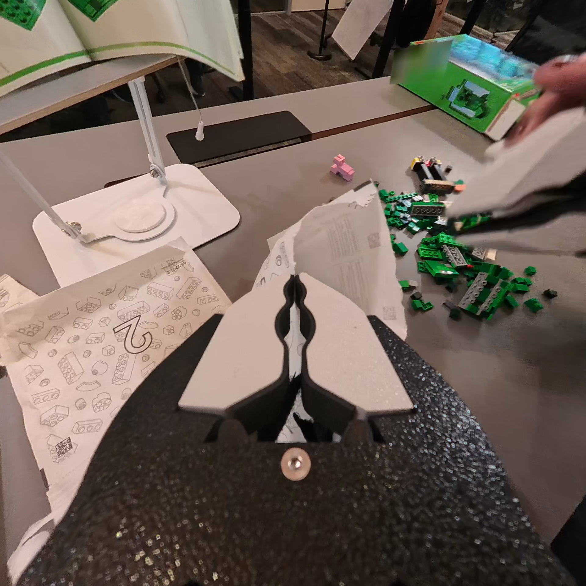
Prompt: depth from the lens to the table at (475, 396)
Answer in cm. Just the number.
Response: 25.9

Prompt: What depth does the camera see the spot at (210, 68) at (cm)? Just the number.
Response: 210.0

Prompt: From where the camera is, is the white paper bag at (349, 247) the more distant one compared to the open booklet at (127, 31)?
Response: no

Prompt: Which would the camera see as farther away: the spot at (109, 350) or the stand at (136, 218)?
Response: stand at (136, 218)

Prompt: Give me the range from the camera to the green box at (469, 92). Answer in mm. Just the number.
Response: 521

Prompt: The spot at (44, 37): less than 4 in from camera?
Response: no

